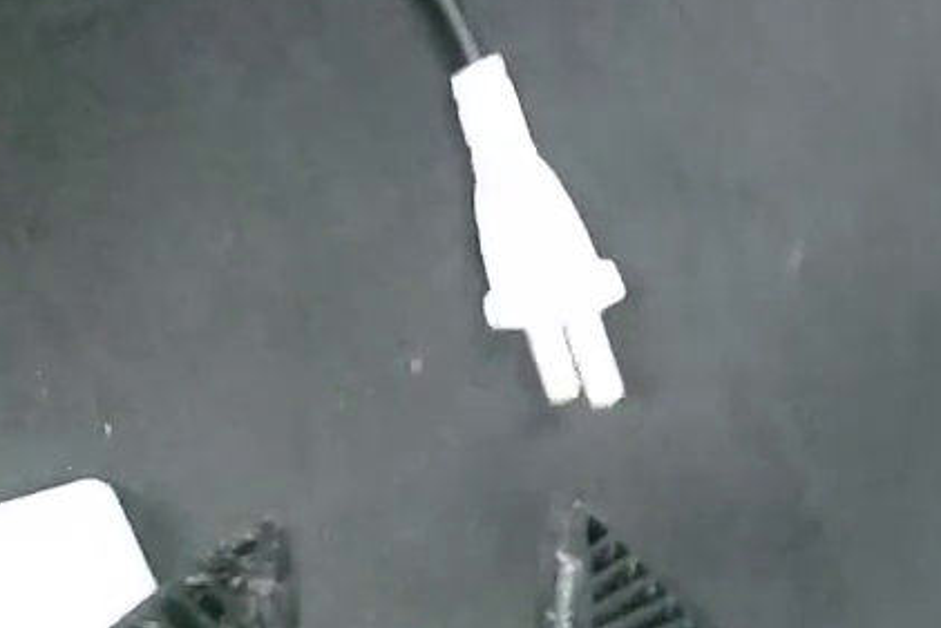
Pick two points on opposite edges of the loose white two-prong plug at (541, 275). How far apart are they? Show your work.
Real span ≈ 5.5 cm
Opposite edges: (460, 128), (612, 404)
Apparent span = √((612 − 460)² + (404 − 128)²) = 315 px
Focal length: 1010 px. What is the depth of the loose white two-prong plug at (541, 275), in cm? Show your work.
Distance = focal length × real span ÷ apparent span = 1010 × 5.5 ÷ 315 = 17.6 cm
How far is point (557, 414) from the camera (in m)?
0.18
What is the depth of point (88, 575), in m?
0.19
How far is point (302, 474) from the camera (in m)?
0.18
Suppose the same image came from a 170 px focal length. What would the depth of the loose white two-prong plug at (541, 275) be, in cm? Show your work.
Distance = focal length × real span ÷ apparent span = 170 × 5.5 ÷ 315 = 3.0 cm
